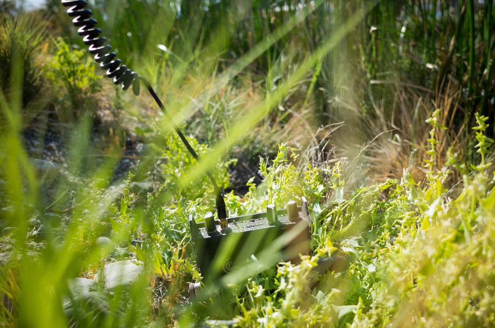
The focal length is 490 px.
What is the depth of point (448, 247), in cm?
60.8
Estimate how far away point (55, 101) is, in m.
1.536
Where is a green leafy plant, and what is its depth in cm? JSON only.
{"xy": [74, 82], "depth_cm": 152.3}
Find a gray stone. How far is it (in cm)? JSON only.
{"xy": [121, 274], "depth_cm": 87.3}
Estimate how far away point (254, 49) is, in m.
2.007
